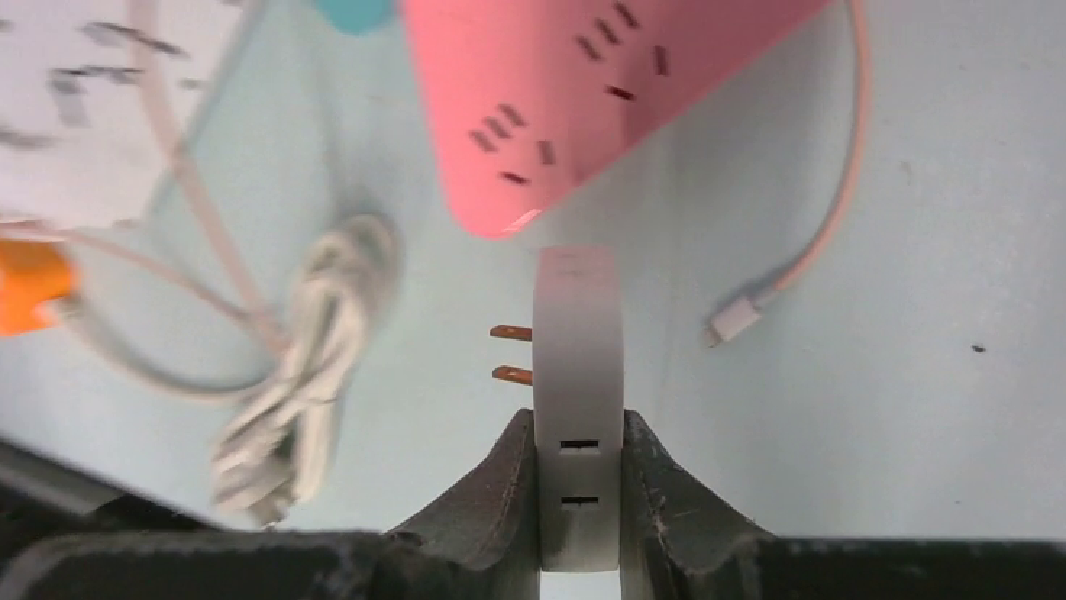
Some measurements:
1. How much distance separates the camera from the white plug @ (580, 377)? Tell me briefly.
Depth: 11.3 cm.
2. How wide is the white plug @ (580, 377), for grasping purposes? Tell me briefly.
The white plug @ (580, 377): about 1.6 cm.
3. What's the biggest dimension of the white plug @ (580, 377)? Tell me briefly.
6.9 cm end to end.
